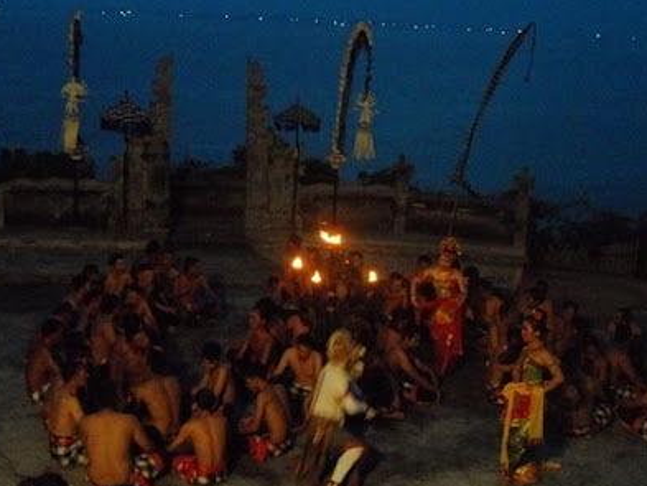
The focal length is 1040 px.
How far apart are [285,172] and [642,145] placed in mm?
56966

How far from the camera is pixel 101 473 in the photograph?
340 inches

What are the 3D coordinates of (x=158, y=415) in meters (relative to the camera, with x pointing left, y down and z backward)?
(1.48, 1.56, -9.38)

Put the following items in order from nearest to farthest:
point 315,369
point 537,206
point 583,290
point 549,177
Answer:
1. point 315,369
2. point 583,290
3. point 537,206
4. point 549,177

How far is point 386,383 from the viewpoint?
1089cm

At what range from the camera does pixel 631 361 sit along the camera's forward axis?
1113cm

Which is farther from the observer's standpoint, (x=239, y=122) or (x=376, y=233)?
(x=239, y=122)

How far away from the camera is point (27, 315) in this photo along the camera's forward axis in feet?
45.0

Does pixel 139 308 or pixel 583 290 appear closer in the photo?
pixel 139 308

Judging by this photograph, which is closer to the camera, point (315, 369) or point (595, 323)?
point (315, 369)

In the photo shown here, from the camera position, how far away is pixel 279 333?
11.4 meters

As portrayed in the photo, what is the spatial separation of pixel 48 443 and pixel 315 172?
48.0ft

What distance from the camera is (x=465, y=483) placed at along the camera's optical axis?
31.1ft

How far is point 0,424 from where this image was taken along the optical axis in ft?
33.7

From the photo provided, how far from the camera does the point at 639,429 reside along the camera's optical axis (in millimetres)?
10506

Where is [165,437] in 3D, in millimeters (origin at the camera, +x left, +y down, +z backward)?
(1433, 1763, -9455)

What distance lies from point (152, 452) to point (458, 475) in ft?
9.35

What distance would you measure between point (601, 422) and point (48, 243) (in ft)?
30.1

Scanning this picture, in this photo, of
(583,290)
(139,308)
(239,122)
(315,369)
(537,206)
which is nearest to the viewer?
(315,369)

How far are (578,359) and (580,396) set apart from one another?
887mm

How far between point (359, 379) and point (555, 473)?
2.27m

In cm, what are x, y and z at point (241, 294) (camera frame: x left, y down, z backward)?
(120, 74, -1513)

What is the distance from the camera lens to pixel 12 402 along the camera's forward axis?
1078cm
